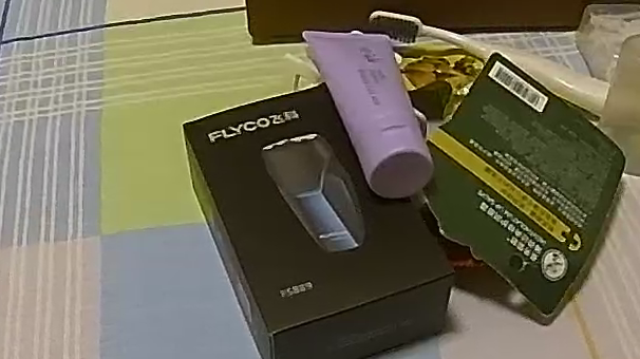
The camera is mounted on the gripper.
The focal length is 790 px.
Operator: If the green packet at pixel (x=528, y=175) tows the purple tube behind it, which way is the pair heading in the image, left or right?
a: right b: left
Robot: a: right
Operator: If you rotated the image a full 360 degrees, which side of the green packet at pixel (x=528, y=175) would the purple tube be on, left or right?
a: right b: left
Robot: b: left
